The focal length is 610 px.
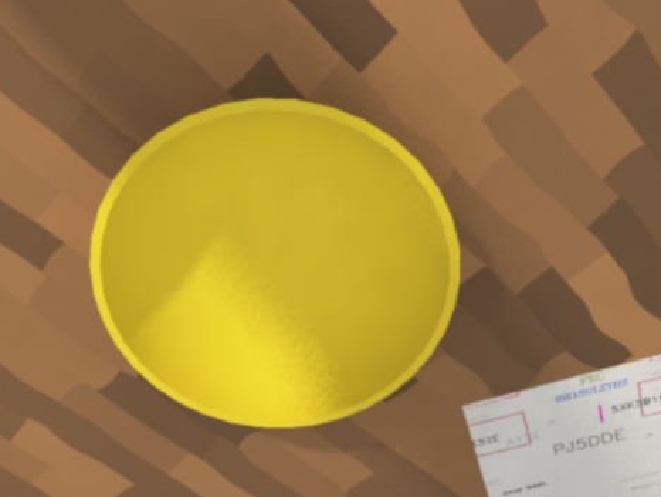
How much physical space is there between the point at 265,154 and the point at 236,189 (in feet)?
0.054

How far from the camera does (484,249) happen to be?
22.0cm

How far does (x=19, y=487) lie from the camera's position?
0.852ft

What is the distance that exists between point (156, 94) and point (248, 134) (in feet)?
0.110

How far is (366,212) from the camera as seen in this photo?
20.6 cm

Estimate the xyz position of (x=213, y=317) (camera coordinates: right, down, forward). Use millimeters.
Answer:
(-43, 25, 221)

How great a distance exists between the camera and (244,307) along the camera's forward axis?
0.221 m

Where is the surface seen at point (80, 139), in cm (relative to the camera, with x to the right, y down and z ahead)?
(-8.2, -3.6, 19.6)

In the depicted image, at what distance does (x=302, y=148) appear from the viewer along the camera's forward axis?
19.3 cm

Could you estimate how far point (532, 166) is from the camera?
0.208 metres

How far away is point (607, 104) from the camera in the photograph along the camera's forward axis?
0.200 metres

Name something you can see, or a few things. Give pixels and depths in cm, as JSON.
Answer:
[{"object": "bowl", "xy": [274, 263], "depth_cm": 21.4}]

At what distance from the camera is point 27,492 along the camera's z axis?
0.261m
